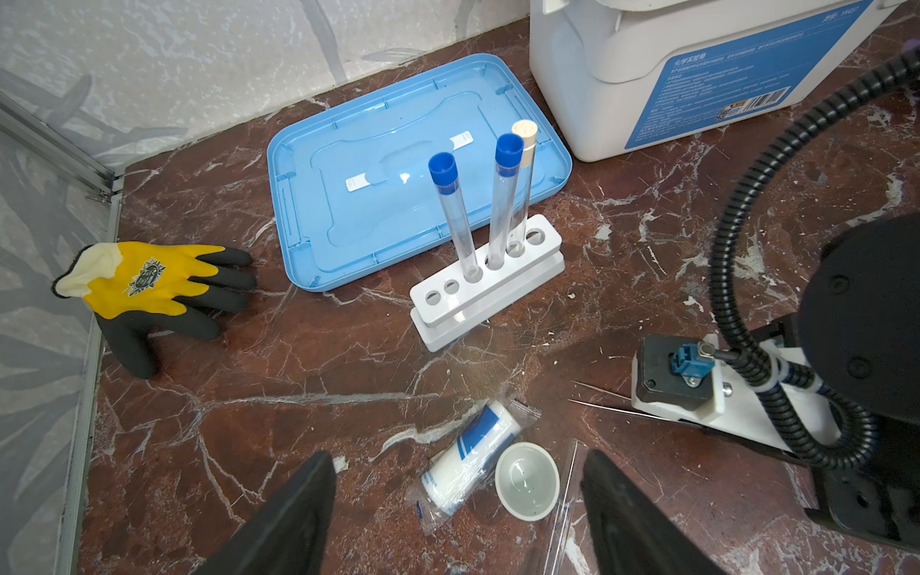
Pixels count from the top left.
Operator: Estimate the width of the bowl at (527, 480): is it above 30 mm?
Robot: yep
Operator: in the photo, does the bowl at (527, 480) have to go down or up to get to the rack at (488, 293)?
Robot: up
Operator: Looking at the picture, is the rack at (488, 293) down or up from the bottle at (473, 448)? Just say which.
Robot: up
